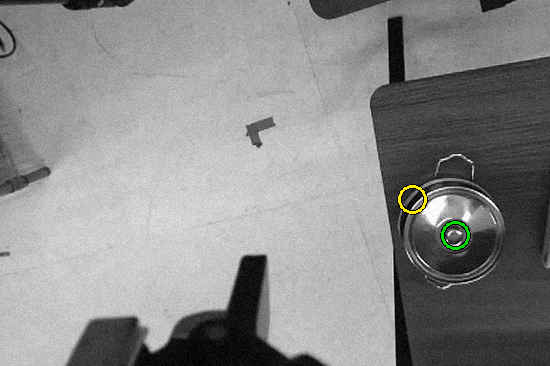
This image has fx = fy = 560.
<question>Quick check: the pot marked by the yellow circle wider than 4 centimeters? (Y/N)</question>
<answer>Y.</answer>
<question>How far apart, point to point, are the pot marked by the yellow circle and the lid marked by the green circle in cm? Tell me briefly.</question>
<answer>5.7 centimeters or so.</answer>
